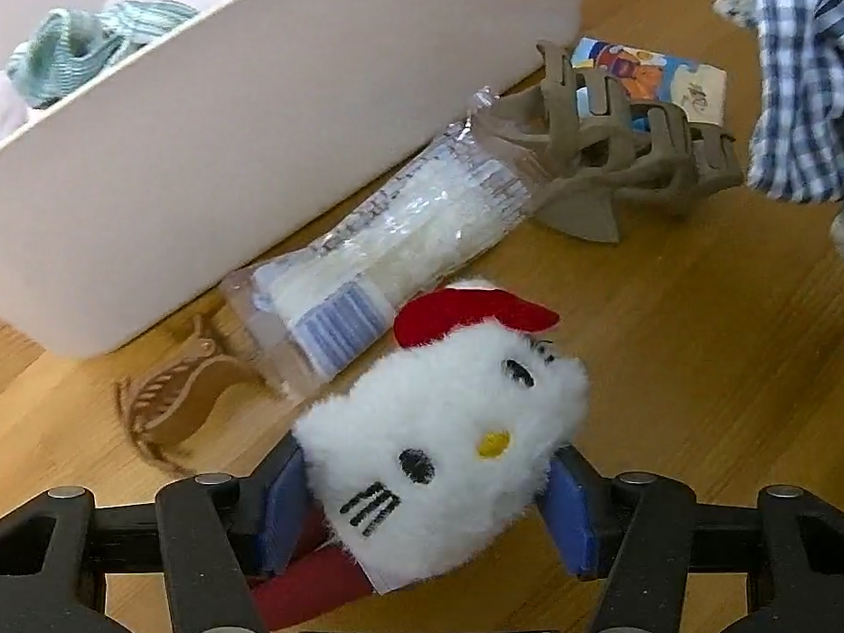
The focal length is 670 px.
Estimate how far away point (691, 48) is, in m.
0.288
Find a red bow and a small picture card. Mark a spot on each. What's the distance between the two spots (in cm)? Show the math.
Red bow: at (460, 311), depth ≈ 15.2 cm
Small picture card: at (656, 76), depth ≈ 25.1 cm
Difference across the image ≈ 12.5 cm
Depth difference = 25.1 - 15.2 = 9.9 cm
Distance = sqrt(difference across the image^2 + depth difference^2) = sqrt(12.5^2 + 9.9^2) = 15.9 cm
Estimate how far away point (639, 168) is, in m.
0.211
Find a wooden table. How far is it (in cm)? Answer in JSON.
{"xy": [745, 435], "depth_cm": 19.9}
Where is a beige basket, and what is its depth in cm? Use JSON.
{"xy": [213, 129], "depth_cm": 18.5}
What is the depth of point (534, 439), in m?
0.134
